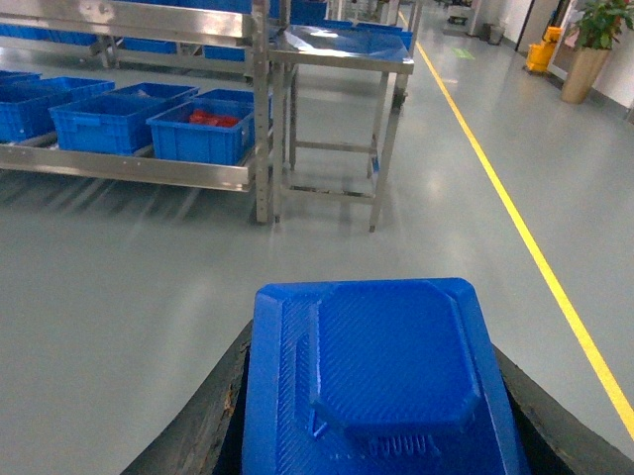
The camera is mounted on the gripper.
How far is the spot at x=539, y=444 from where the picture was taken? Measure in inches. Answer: Roughly 2.7 inches from the viewpoint.
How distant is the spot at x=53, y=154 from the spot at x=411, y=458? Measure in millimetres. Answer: Straight line: 1931 millimetres.
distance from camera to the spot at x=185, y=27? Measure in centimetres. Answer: I'd say 128.3 centimetres.
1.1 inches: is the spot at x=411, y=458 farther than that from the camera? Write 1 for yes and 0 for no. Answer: 1
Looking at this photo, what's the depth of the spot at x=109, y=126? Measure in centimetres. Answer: Maybe 158.5 centimetres.
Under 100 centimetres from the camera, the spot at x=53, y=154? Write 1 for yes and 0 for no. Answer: 0
